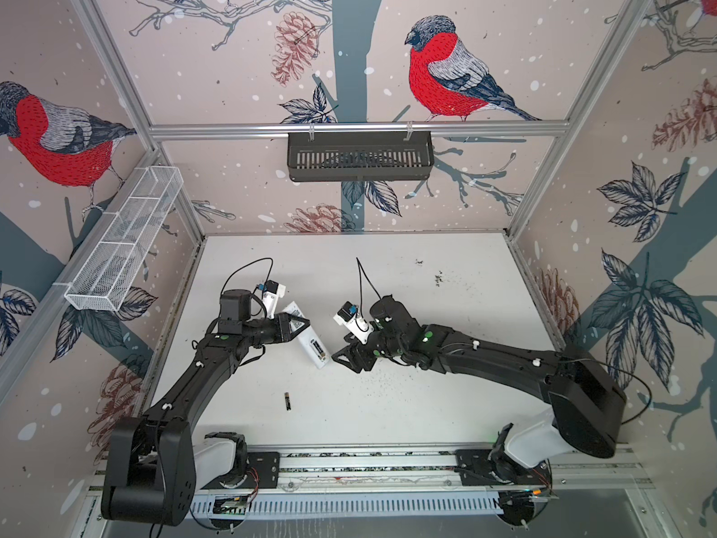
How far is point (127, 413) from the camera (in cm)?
86.7
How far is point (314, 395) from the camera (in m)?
0.865
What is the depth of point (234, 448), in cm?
65.0
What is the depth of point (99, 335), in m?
0.790
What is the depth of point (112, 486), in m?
0.412
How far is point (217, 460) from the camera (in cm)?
59.2
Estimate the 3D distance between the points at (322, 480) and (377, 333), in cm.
35.4
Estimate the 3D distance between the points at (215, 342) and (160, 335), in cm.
54.0
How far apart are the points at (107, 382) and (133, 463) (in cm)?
47.5
